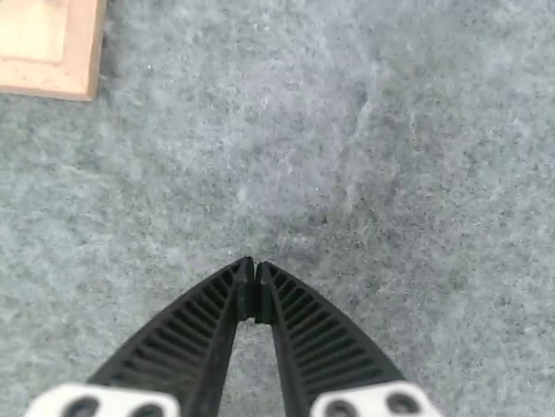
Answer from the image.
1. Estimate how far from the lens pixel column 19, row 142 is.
14.5 centimetres.
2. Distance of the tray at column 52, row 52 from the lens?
14.4 centimetres.
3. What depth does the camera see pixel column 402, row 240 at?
16.7 centimetres.
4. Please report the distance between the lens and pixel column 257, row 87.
16.0 centimetres.
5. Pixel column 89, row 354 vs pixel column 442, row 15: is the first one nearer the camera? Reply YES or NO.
YES.
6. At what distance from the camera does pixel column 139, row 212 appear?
15.0 centimetres.
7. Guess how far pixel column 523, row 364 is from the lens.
17.2 centimetres.
